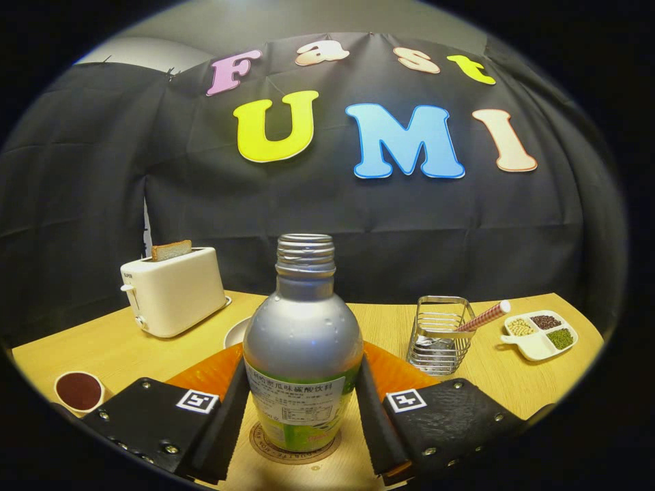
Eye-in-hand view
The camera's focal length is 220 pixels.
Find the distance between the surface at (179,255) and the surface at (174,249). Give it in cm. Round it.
Straight line: 2cm.
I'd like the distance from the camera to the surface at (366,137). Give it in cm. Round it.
Its depth is about 56cm.
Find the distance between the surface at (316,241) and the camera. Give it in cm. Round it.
Roughly 10cm from the viewpoint.
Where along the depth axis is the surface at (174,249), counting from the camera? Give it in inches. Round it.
Maybe 15in.
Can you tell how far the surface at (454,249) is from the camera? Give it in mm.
That's 542mm.
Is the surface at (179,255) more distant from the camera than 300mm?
Yes
